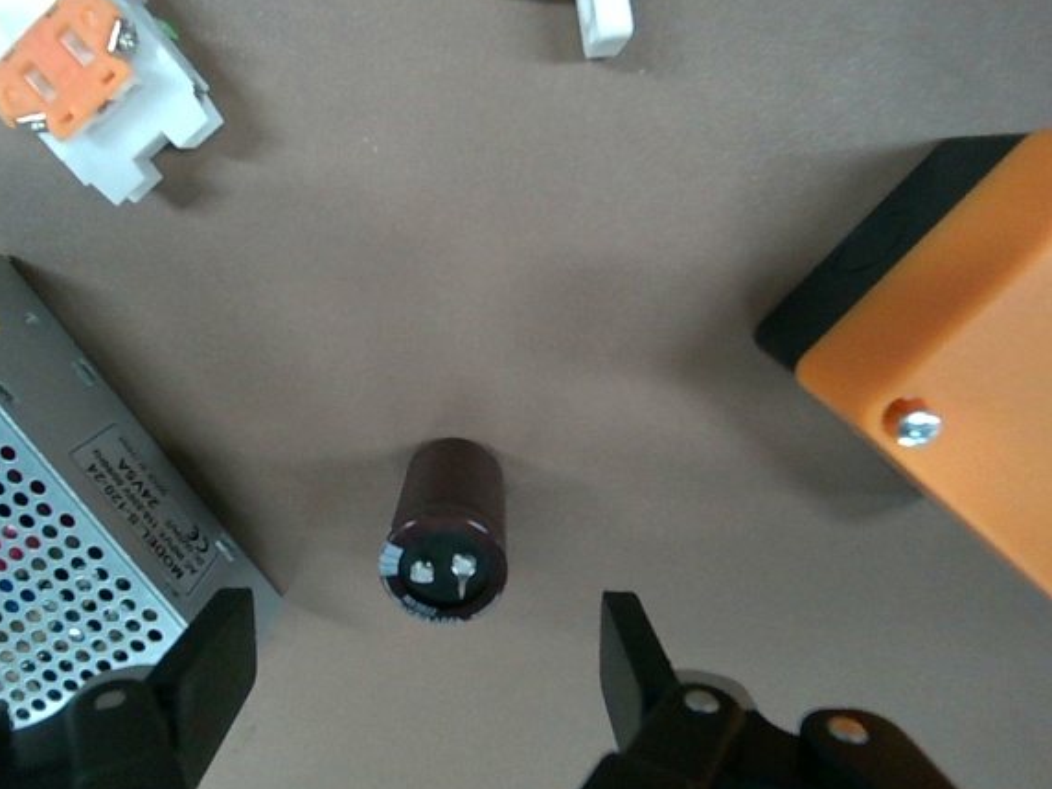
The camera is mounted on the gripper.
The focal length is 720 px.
1. From the camera, how far is the tiny black stubby capacitor? Roughly is fine.
Roughly 161 mm.
2. is the tiny black stubby capacitor over 13 mm wide
True or false?
true
